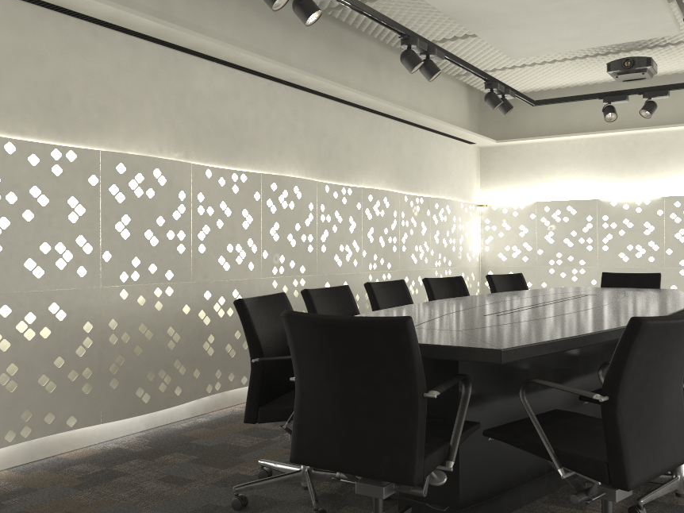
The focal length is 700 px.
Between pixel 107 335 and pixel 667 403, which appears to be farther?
pixel 107 335

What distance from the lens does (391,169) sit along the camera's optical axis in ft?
19.3

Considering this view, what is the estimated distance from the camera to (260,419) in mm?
2510

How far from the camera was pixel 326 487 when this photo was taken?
9.06 ft

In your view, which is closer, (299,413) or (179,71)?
(299,413)

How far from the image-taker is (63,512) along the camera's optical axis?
8.31 ft

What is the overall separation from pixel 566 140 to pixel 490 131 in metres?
0.82

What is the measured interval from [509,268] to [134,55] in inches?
183

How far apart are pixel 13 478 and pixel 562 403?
224cm

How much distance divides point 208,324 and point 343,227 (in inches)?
59.7

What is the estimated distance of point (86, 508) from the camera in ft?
8.43

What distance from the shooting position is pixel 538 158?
282 inches

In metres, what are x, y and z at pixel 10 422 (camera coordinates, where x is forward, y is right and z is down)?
(3.01, -1.40, 0.70)

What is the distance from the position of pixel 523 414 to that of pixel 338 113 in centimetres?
319

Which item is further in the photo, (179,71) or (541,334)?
(179,71)

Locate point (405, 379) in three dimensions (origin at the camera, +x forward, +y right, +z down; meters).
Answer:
(1.86, 0.17, 0.32)

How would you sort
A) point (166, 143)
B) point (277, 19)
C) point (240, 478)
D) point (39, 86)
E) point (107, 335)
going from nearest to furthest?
1. point (240, 478)
2. point (39, 86)
3. point (107, 335)
4. point (166, 143)
5. point (277, 19)

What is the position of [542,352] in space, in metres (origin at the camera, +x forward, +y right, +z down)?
(2.05, 0.59, 0.28)

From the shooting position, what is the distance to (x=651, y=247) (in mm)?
6440

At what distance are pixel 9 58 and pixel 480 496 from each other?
2.61 meters

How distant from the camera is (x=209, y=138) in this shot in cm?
406

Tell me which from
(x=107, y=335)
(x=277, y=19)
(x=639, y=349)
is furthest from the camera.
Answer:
(x=277, y=19)

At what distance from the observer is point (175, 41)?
3677mm
